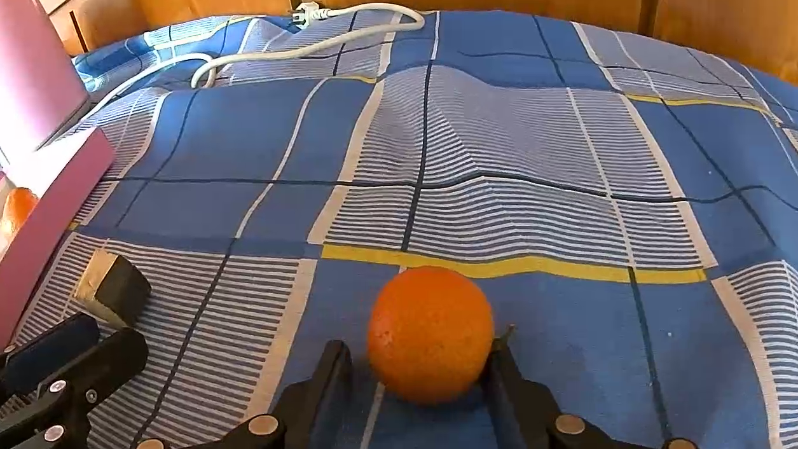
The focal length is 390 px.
If you scanned the image starting at its left edge, which would you reach last, the chunk at (x=111, y=289) or the orange at (x=432, y=333)?
the orange

If the frame stays fixed, which way must the picture move to put the chunk at (x=111, y=289) in the centre, right or left?
right

